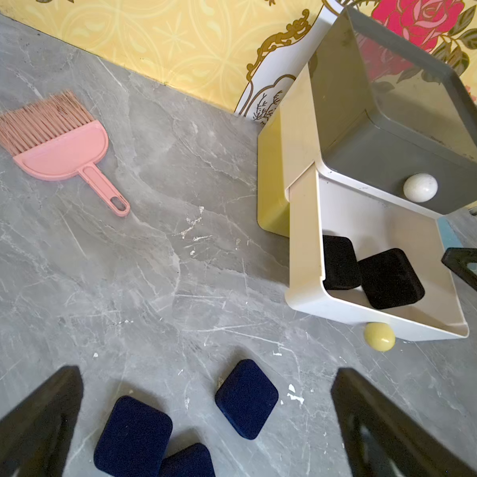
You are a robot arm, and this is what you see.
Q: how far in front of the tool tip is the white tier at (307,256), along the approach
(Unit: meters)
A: 0.180 meters
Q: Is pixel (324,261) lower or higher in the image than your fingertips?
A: Higher
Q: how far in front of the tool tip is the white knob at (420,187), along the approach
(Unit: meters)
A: 0.213 meters
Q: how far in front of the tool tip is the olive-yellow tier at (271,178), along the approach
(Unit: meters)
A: 0.340 meters
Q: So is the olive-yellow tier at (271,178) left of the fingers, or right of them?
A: Right
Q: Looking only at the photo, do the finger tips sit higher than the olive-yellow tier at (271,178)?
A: No
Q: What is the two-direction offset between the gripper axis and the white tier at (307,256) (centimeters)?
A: 11.2 centimeters to the right, then 6.3 centimeters down
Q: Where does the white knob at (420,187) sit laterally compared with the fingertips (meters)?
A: 0.235 meters to the right
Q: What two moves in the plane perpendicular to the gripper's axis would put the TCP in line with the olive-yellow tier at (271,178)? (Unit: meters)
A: 0.107 meters to the right, then 0.030 meters down
